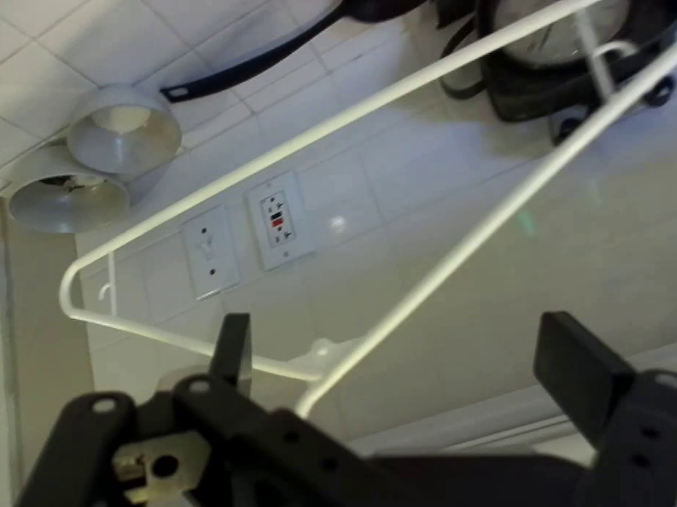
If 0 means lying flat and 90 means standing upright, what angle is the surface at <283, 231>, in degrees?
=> 90 deg
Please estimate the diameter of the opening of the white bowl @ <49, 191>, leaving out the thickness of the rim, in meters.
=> 0.135 m
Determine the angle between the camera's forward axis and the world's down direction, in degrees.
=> 70 deg
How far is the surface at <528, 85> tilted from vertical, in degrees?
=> 5 deg
